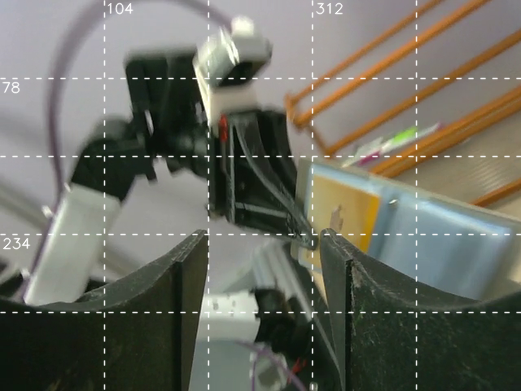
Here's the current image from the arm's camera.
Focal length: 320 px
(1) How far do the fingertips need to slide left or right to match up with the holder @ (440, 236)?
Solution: right 11.1 cm
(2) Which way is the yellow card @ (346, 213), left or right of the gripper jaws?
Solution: right
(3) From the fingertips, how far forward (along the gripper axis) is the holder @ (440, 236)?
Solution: 2.6 cm
